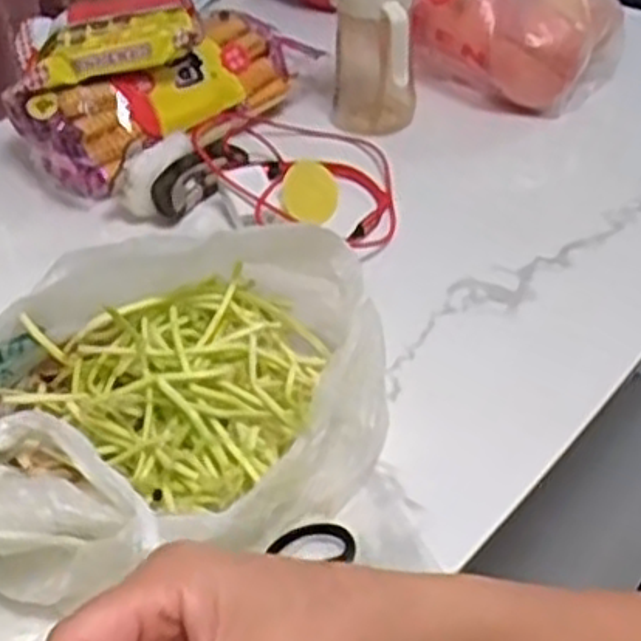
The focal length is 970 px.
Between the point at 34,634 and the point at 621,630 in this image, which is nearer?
the point at 621,630

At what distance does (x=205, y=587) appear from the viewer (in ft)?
0.952

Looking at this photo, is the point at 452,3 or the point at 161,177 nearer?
the point at 161,177

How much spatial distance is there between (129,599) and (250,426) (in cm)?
25.4

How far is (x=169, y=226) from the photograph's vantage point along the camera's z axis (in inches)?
30.19

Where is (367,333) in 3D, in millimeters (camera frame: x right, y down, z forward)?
(28, 8, 576)

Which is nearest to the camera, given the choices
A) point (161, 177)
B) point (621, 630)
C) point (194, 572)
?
point (194, 572)

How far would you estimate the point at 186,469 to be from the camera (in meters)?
0.516

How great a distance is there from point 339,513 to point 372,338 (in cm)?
10.8

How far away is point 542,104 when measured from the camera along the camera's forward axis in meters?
0.875

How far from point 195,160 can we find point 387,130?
0.219 meters

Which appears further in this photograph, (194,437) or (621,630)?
(194,437)

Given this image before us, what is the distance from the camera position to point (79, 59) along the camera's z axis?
0.774 metres

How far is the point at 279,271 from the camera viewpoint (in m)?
0.610

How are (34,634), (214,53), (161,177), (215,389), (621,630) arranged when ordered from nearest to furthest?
(621,630)
(34,634)
(215,389)
(161,177)
(214,53)

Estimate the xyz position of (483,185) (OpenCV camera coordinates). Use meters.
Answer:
(0.153, -0.127, 0.909)

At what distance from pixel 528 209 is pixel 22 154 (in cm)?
46.8

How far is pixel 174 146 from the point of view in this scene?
77.3 cm

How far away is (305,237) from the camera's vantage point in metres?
0.572

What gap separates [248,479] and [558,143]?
507 millimetres

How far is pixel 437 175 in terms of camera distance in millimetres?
911

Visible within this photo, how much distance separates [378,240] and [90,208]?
246 millimetres

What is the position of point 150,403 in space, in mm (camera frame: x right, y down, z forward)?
(-96, 47, 542)
